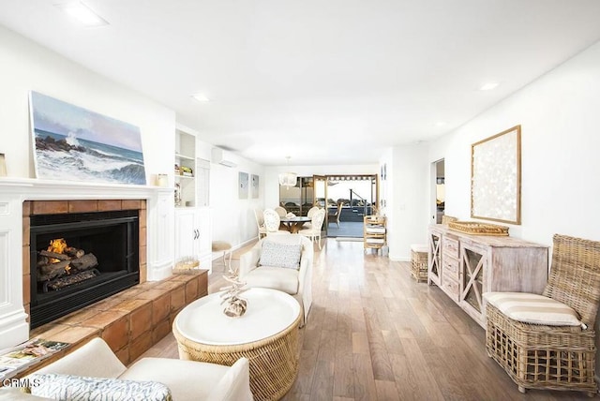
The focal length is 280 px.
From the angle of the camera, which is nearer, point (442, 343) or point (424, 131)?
point (442, 343)

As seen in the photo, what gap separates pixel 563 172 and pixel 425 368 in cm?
192

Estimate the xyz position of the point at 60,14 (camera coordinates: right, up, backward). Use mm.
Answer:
(-1462, 1136, -1683)

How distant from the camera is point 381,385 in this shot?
1.90 meters

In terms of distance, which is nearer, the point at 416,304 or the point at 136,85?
the point at 136,85

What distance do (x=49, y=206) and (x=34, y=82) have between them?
0.92 m

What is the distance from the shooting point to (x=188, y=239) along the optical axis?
156 inches

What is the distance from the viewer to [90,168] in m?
2.43

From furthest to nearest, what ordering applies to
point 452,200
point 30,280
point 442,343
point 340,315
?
1. point 452,200
2. point 340,315
3. point 442,343
4. point 30,280

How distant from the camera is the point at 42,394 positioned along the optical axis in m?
0.81

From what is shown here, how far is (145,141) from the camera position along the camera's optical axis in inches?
122

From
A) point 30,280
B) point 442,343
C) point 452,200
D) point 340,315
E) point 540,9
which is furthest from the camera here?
point 452,200

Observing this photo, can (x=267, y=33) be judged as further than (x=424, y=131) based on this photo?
No

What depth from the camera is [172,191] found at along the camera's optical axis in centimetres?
337

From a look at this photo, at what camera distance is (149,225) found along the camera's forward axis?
10.2ft

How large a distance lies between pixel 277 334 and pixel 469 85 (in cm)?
282

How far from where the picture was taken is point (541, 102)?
2477mm

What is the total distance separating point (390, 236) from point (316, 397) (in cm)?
452

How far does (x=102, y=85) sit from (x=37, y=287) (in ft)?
5.89

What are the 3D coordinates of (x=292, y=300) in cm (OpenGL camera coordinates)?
(-6, -81, -224)

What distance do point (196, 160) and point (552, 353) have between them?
15.9 ft

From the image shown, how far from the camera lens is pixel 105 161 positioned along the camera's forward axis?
2561mm

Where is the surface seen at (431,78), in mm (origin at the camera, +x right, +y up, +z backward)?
(1206, 1120, -2523)
